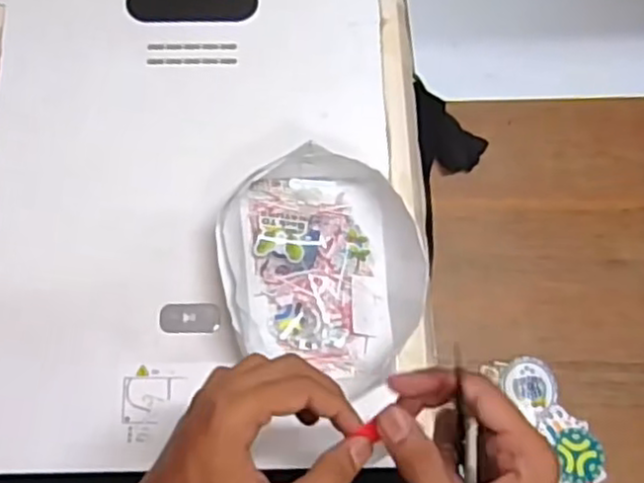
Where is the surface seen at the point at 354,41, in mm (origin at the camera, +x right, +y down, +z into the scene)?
(28, -186, 662)

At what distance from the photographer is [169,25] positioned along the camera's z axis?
647mm

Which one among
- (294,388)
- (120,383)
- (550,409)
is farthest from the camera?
(550,409)

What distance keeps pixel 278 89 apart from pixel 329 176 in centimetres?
10.6

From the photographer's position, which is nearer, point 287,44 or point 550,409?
point 287,44

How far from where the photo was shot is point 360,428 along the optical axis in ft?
1.250

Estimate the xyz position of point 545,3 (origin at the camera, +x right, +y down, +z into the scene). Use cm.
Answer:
(31.8, -34.4, 105.7)

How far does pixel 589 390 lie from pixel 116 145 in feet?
1.777

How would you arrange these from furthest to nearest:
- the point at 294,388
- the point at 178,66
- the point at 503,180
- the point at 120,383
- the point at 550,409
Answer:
the point at 503,180 → the point at 550,409 → the point at 178,66 → the point at 120,383 → the point at 294,388

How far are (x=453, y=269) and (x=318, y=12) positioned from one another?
0.314 metres

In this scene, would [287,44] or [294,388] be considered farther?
[287,44]

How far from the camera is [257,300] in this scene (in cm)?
56.9

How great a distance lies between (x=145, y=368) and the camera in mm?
552

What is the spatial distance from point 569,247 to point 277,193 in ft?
1.249

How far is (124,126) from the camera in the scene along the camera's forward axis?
61.0cm

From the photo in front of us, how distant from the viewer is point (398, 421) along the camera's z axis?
36.7cm

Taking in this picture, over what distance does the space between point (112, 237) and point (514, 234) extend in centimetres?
45.3

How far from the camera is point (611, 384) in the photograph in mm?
763

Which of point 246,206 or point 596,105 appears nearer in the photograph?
point 246,206

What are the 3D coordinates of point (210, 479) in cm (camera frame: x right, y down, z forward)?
(-5.5, 11.8, 33.9)

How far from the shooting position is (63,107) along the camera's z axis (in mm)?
608

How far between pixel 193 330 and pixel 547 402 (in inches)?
15.65

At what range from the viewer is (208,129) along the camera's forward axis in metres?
0.617
